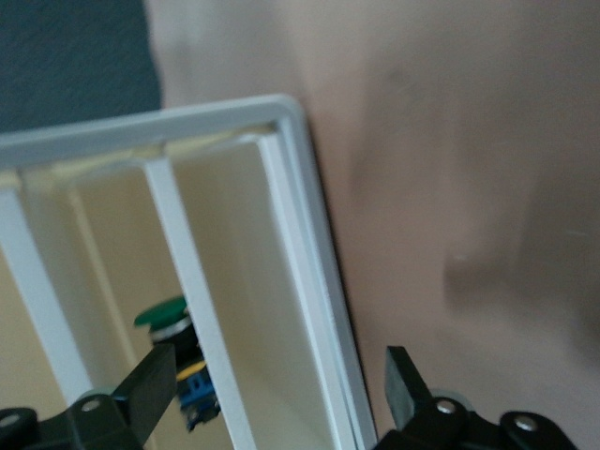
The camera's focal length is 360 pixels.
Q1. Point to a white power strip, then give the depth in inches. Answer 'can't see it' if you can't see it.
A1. can't see it

